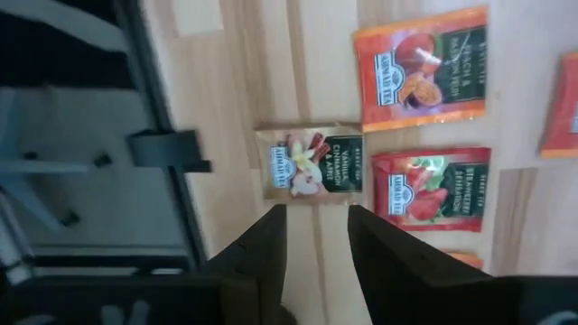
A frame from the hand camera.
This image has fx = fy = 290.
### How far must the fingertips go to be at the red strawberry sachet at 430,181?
About 128 millimetres

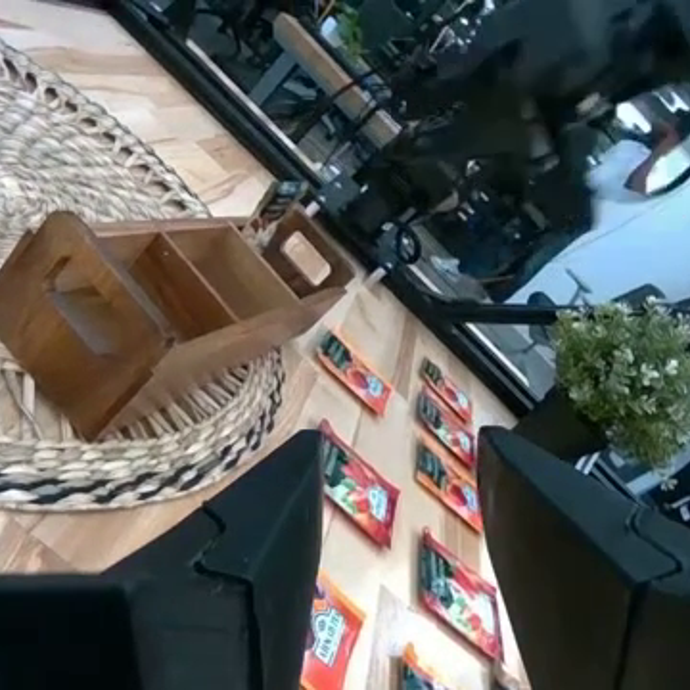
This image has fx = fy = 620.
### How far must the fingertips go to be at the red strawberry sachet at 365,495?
About 298 millimetres

